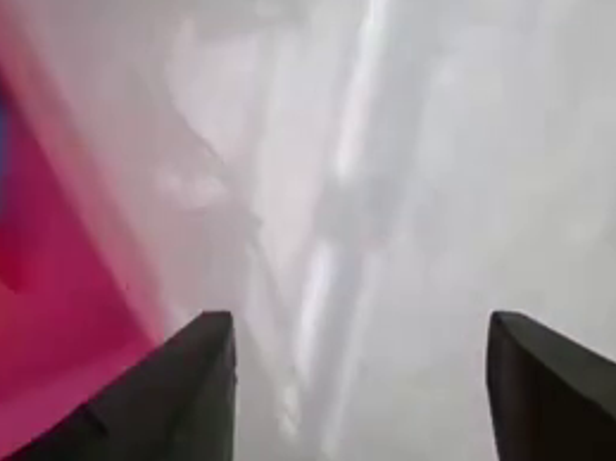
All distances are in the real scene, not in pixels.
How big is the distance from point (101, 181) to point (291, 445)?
0.113 meters

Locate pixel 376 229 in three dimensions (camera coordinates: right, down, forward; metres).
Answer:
(0.021, 0.000, 0.237)

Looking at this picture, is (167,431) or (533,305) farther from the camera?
(533,305)

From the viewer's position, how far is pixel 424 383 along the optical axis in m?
0.267

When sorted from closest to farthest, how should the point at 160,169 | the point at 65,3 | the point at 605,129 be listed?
the point at 65,3 < the point at 160,169 < the point at 605,129

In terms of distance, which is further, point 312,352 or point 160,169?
point 312,352

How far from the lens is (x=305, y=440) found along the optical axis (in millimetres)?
264

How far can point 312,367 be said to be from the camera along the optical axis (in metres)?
0.252

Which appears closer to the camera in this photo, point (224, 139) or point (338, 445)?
point (224, 139)

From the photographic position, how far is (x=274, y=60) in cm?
20.8

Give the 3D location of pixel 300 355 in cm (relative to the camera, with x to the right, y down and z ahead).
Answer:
(-0.3, 4.0, 24.9)

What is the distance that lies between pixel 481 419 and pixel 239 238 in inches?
4.61

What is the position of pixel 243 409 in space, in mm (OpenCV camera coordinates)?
(-21, 58, 252)

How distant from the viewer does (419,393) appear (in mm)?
268

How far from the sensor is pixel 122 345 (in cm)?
23.0

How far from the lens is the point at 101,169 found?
20.8 centimetres

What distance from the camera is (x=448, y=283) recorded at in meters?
0.252

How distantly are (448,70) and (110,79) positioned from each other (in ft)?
0.308

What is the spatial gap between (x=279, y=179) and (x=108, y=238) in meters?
0.051

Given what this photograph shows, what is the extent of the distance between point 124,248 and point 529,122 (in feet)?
0.411

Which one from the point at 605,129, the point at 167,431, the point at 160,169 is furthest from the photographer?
the point at 605,129

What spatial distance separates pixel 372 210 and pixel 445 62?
0.048 metres

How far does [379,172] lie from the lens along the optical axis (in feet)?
0.753
